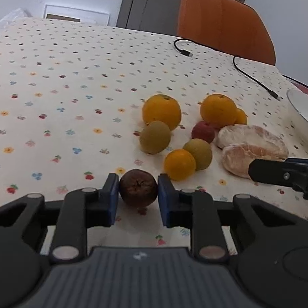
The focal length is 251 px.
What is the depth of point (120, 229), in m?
0.150
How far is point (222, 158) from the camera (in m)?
0.228
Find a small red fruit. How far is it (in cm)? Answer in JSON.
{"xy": [203, 131], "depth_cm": 24.6}
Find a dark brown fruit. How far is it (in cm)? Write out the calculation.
Pixel: (138, 192)
Endpoints: (132, 207), (144, 170)
Size in the image = √((144 - 132)² + (207 - 170)²) = 39 px
Physical size ≈ 2.3 cm
Depth = focal length · physical size / size in the image = 251 · 2.3 / 39 = 14.8 cm
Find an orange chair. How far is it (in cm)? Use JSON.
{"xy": [223, 25], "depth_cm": 78.5}
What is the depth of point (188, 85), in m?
0.374
